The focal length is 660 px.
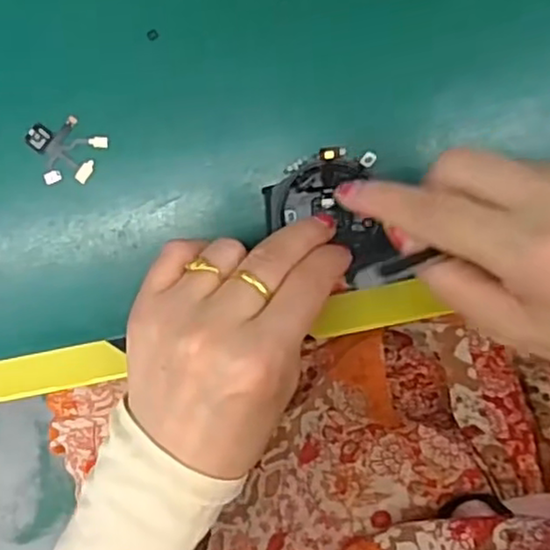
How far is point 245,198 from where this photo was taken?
0.299m

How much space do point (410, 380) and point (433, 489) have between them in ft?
0.297

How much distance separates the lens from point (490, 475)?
40.5 centimetres

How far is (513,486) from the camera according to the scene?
40.3 centimetres

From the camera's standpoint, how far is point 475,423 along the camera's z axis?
41.6 cm

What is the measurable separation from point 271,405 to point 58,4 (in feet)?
0.661

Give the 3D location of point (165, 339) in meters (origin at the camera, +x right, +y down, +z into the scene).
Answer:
(-0.044, 0.025, 0.252)

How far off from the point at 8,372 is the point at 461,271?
0.200 metres

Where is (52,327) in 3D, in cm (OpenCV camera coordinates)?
(-10.5, 2.5, 29.7)

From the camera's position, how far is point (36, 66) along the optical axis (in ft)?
0.947

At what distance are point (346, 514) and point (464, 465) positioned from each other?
7.0 cm

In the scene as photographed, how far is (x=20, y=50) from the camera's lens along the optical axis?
28.8 centimetres

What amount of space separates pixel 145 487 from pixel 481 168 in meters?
0.177

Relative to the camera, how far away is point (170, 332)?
25.1cm

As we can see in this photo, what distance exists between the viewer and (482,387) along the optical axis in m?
0.430

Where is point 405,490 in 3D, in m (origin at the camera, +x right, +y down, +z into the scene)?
(0.066, 0.118, 0.391)

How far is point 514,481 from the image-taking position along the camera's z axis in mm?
403

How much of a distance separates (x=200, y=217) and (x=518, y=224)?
0.126 meters
